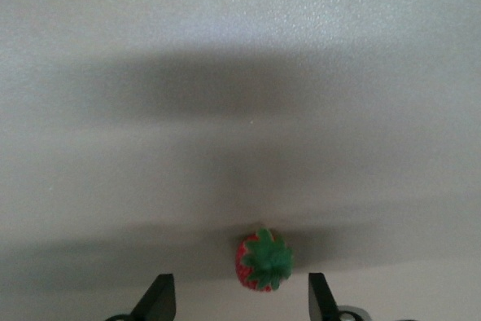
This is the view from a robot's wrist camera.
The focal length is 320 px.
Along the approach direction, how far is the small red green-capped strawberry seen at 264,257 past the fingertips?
~0.7 cm
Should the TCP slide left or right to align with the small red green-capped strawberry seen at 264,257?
Right
